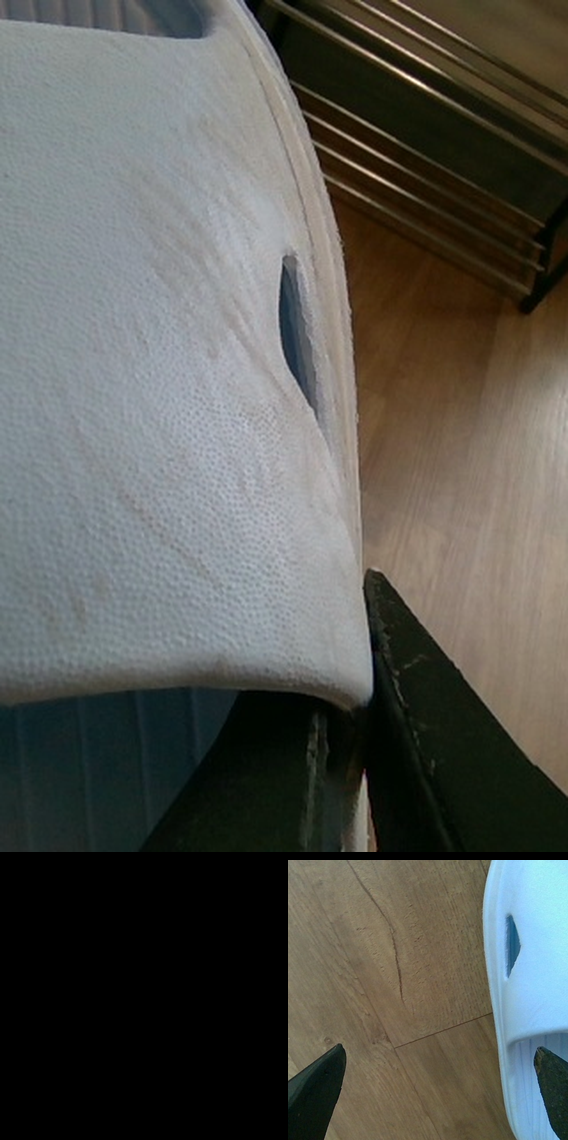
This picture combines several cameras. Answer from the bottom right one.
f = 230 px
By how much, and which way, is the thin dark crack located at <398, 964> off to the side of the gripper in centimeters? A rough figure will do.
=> Left: 2 centimeters
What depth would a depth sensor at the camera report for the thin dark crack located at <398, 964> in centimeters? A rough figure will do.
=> 16 centimeters
